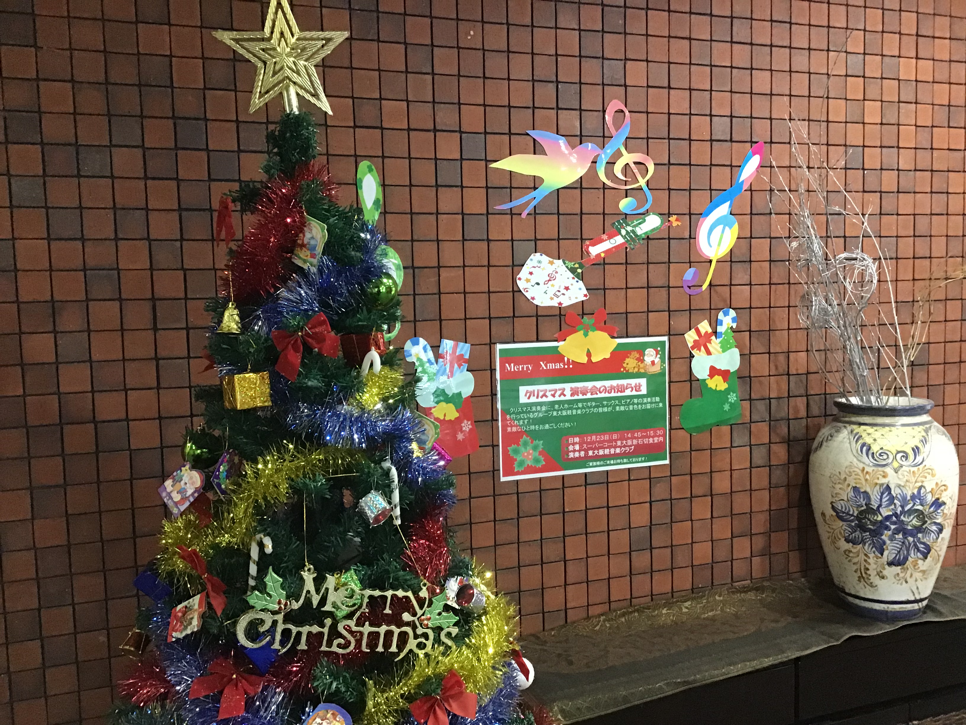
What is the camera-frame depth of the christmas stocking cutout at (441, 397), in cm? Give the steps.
Opposite edges: (442, 339), (457, 457)
True size across the line of sight ≈ 17.8 cm
Apparent size = √((457 - 442)² + (457 - 339)²) = 119 px
Focal length ≈ 860 px
Depth = focal length × true size / apparent size = 860 × 17.8 / 119 = 128.6 cm
